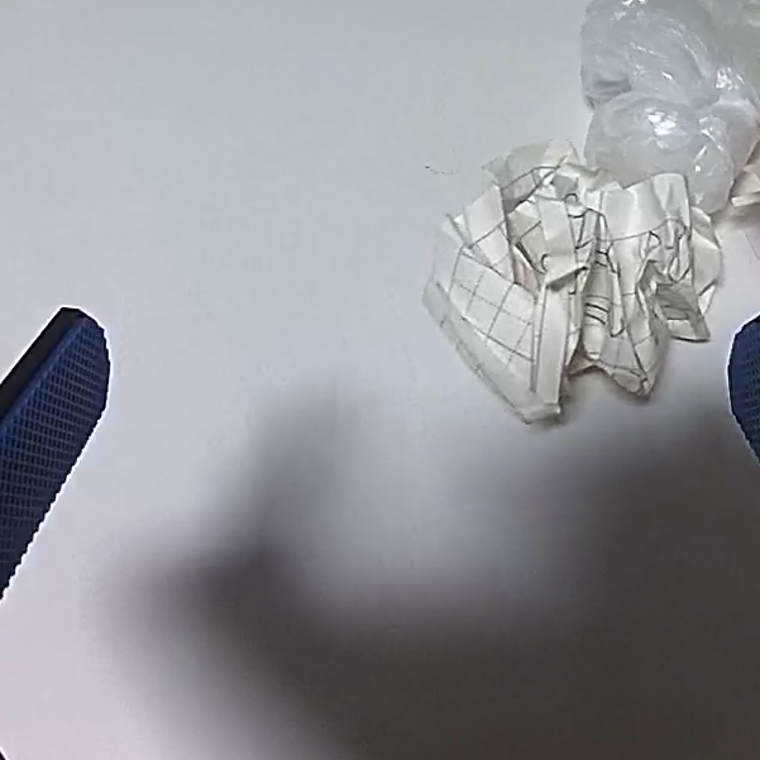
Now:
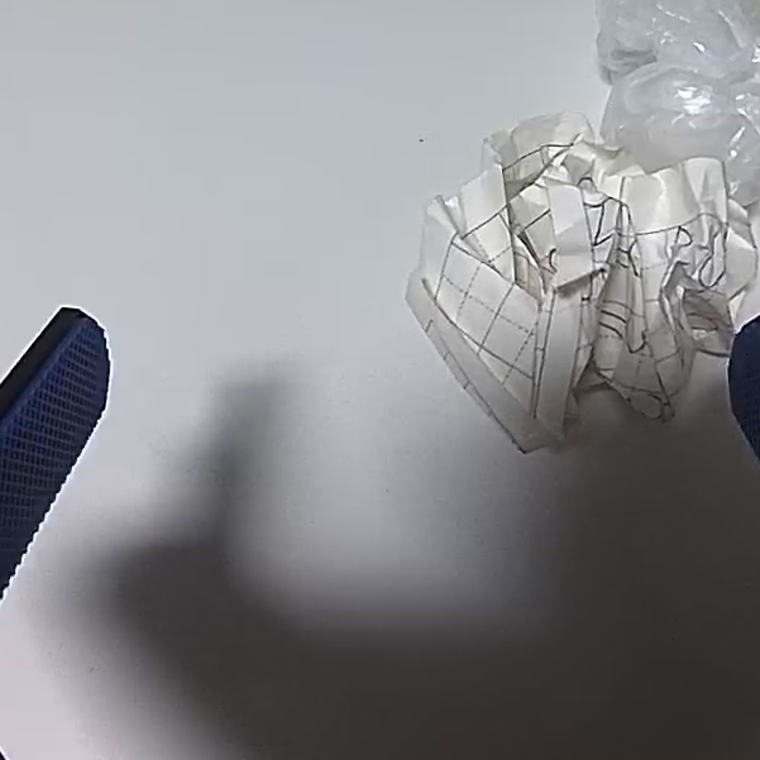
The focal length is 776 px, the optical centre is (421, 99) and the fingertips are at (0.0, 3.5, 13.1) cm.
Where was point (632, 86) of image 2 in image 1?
[611, 112]
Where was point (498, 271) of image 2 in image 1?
[500, 273]
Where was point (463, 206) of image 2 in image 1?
[468, 222]
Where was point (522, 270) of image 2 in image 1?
[519, 272]
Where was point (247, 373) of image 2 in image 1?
[278, 386]
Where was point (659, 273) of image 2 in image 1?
[634, 271]
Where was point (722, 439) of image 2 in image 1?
[707, 421]
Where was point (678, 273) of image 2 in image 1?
[650, 270]
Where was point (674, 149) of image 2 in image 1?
[645, 166]
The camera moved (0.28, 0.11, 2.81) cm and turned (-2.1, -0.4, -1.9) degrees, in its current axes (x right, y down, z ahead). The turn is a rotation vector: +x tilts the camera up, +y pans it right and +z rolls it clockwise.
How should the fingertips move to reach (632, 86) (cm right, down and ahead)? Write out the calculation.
Match in image 1: (611, 112)
Lens distortion: too large to triangulate
Depth by eye ≈ 18.4 cm
Right of the camera = (x - centre x) * depth / focal length = (632 - 421) * 18.4 / 776 = 5.0 cm
Down from the camera = (y - centre y) * depth / focal length = (86 - 99) * 18.4 / 776 = -0.3 cm
Offset = (right, down, depth) - fingertips = (5.0, -0.3, 18.4) - (0.0, 3.5, 13.1) = (5.0, -3.8, 5.3) cm
If I closed now, would that point be between the fingertips? no
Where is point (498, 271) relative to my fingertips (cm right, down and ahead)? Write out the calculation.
Match in image 1: (500, 273)
Lens distortion: too large to triangulate
Depth by eye ≈ 13.7 cm
Right of the camera = (x - centre x) * depth / focal length = (498 - 421) * 13.7 / 776 = 1.4 cm
Down from the camera = (y - centre y) * depth / focal length = (271 - 99) * 13.7 / 776 = 3.0 cm
Offset = (right, down, depth) - fingertips = (1.4, 3.0, 13.7) - (0.0, 3.5, 13.1) = (1.4, -0.5, 0.6) cm
If I closed now, would that point be between the fingertips? maybe
